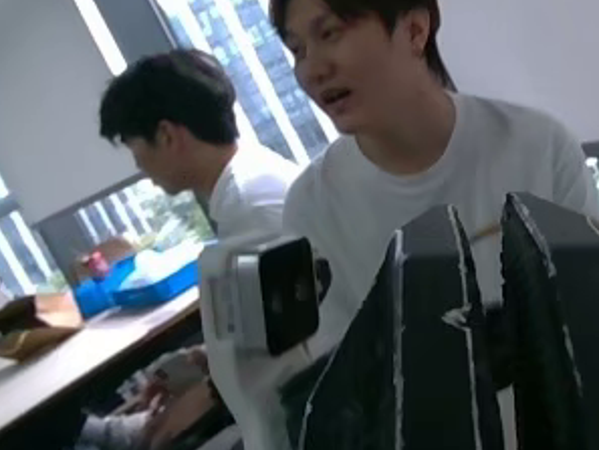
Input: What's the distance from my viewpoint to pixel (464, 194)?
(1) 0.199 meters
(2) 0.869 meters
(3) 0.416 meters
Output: 2
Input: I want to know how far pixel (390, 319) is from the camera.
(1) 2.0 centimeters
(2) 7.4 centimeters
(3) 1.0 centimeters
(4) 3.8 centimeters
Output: 2
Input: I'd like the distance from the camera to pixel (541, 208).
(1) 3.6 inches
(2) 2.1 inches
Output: 1
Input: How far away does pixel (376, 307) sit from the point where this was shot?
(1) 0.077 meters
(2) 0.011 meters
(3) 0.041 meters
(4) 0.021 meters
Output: 1
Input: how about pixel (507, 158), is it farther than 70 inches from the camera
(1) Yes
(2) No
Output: 2
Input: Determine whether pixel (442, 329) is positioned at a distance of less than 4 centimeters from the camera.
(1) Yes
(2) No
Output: 2
